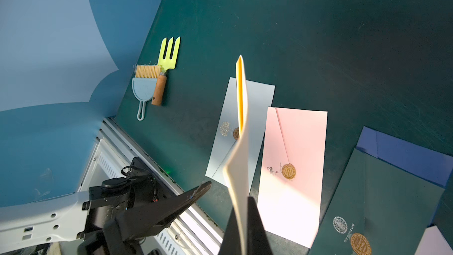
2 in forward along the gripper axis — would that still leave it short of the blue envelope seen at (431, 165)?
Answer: yep
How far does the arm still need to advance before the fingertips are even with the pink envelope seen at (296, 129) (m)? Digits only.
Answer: 0.211
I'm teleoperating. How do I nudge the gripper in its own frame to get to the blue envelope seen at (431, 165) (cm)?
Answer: 27.2 to the right, then 8.1 down, then 12.1 forward
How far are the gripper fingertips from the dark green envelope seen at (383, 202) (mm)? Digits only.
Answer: 280
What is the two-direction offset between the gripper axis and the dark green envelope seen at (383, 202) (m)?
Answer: 0.218 to the right, then 0.139 down
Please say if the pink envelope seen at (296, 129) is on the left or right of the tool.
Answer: right
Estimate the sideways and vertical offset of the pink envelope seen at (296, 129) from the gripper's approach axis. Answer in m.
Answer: 0.106 to the right, then 0.080 down
